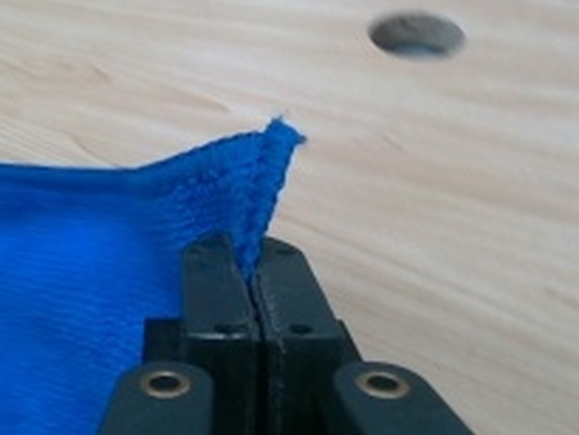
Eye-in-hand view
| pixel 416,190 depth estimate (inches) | 10.5 |
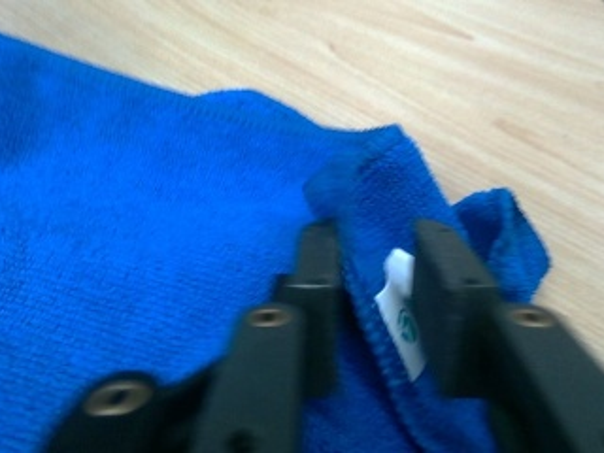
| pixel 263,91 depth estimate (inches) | 7.4 |
